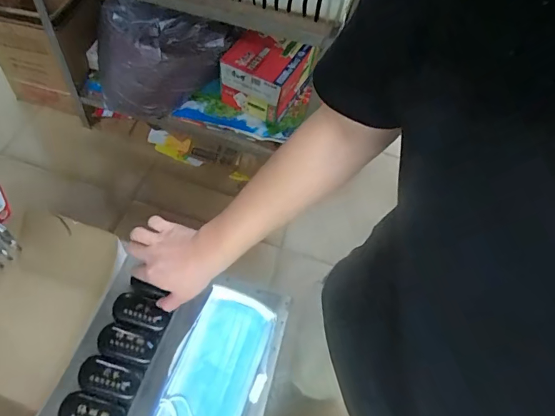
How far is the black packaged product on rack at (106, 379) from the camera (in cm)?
52.9
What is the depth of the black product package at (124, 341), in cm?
55.4
